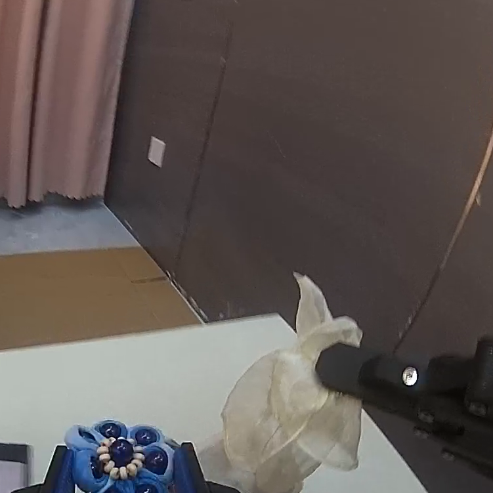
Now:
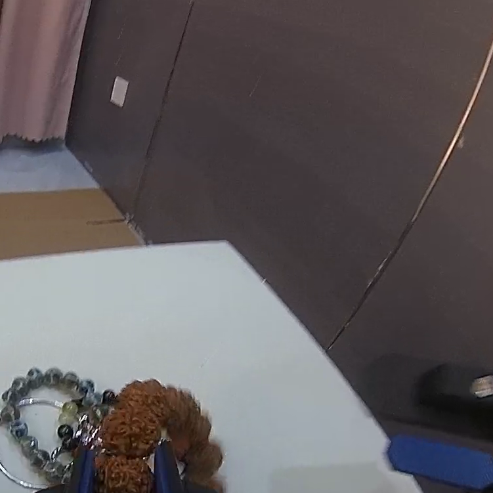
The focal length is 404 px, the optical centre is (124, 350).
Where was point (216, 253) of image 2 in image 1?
[270, 325]
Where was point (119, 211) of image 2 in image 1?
[160, 269]
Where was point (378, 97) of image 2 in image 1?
[402, 158]
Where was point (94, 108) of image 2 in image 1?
[132, 167]
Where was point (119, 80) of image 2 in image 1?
[155, 140]
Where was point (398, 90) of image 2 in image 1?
[420, 151]
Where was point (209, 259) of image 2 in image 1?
[264, 332]
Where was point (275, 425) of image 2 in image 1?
[326, 473]
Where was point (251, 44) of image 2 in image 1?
[282, 108]
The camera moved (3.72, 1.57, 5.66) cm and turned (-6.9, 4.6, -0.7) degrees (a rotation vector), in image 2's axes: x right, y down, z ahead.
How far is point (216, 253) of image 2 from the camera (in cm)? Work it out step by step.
Match in image 1: (270, 325)
Lens distortion: too large to triangulate
Estimated depth ≈ 34.9 cm
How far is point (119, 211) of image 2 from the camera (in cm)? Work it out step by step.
Match in image 1: (160, 269)
Lens distortion: too large to triangulate
Estimated depth ≈ 129.6 cm
